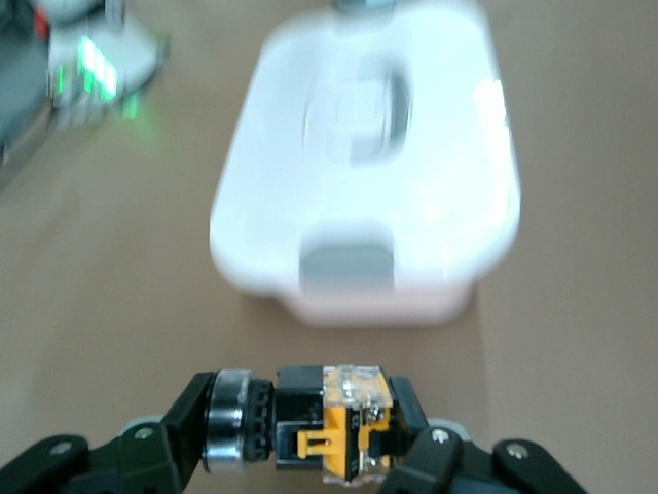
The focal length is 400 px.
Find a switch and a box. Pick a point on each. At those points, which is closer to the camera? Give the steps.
Switch: pixel (334, 420), depth ≈ 13.0 cm
Box: pixel (375, 165), depth ≈ 33.2 cm
Compare the depths: 13.0 < 33.2
Closer: switch
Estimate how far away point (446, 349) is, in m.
0.382
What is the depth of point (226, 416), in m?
0.130
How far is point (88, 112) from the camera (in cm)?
77.2
